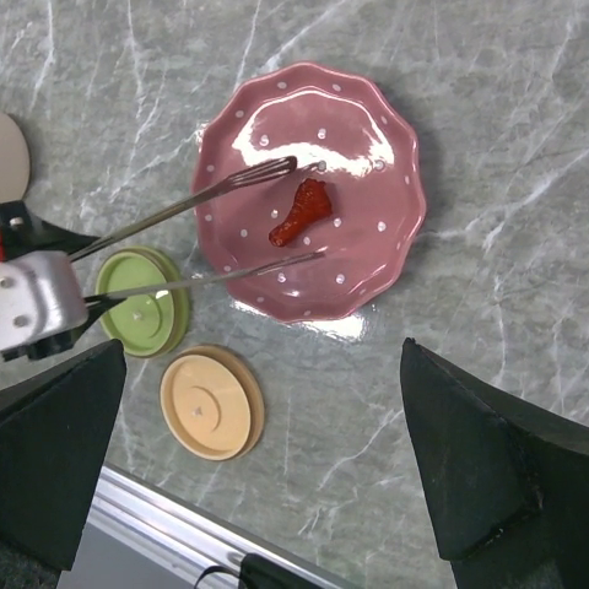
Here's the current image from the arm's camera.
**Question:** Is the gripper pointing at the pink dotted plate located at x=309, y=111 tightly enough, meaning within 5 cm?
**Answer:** no

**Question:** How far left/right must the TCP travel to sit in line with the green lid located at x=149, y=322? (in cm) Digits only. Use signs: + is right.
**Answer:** -12

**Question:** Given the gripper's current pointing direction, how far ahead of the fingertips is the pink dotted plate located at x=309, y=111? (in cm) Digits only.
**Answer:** 26

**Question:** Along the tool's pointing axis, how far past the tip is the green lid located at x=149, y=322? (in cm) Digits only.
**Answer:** 20

